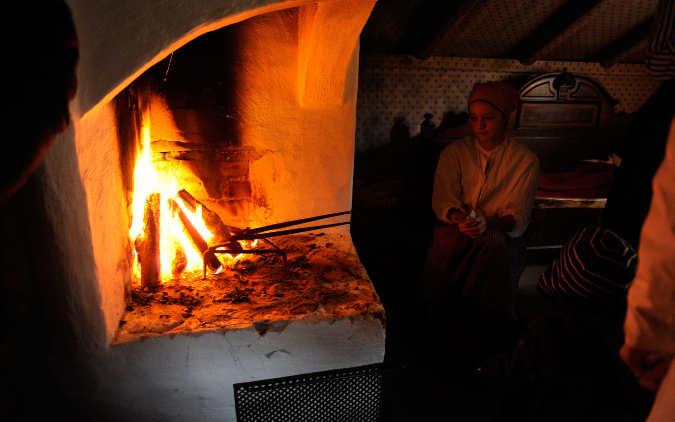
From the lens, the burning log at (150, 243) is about 1.604 meters away.
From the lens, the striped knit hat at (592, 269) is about 1.217 meters away.
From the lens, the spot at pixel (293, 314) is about 1.443 meters away.
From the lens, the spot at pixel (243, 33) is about 1.723 meters away.
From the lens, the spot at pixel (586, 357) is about 1.318 meters away.
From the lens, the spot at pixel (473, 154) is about 2.075 meters away.
